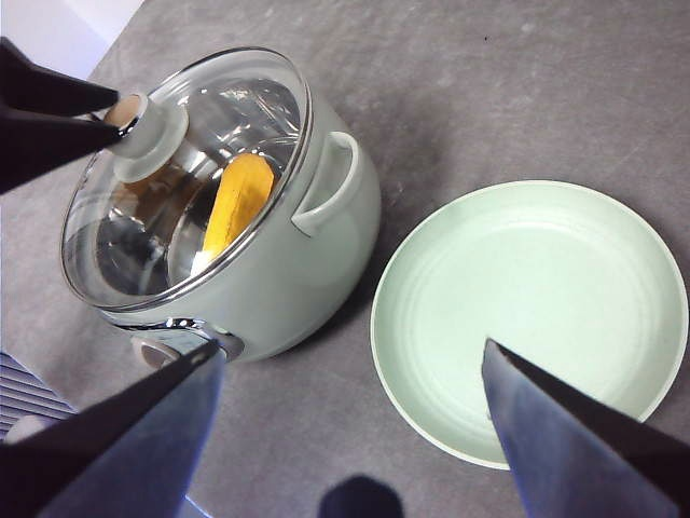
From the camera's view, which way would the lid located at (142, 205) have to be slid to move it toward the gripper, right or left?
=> right
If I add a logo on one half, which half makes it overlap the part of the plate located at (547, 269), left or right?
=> right
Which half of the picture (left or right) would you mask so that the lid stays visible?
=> right
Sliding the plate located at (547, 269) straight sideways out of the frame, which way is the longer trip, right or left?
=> left
